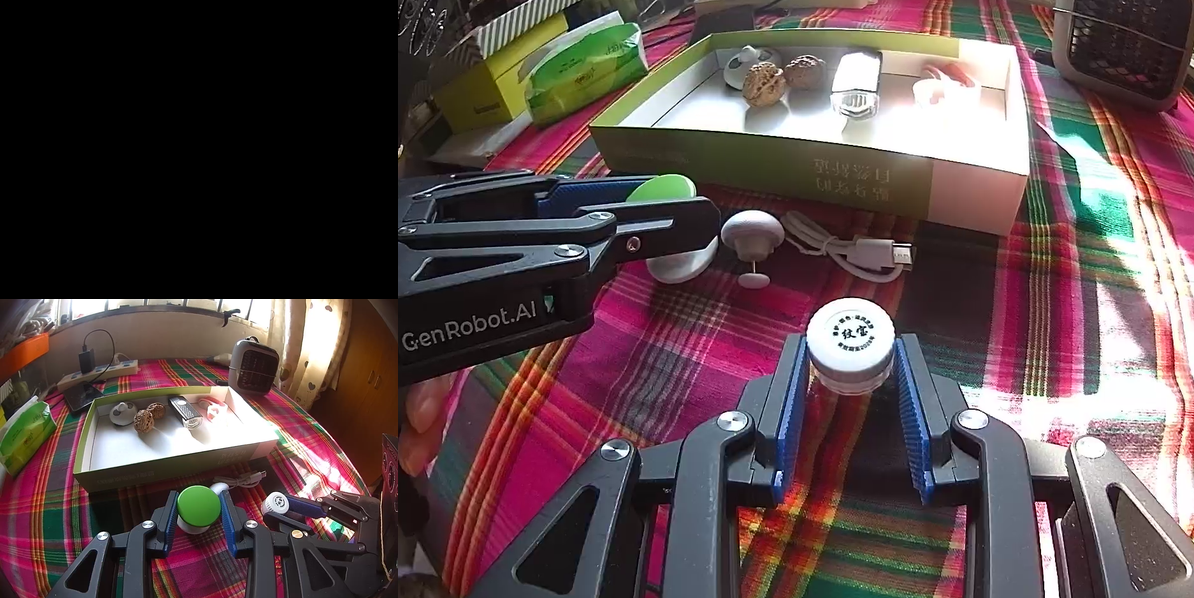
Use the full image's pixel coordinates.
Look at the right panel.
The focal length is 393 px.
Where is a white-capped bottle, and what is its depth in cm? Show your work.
Pixel: (851, 343)
Endpoints: (851, 297), (851, 395)
Size in the image = 395 - 297 = 98 px
Actual size: about 3.0 cm
Distance = focal length * actual size / size in the image = 393 * 3.0 / 98 = 12.0 cm
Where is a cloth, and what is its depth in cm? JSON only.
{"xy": [1136, 330], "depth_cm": 12.6}
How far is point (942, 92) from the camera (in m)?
0.218
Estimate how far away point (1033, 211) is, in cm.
17.2
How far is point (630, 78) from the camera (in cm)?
31.6
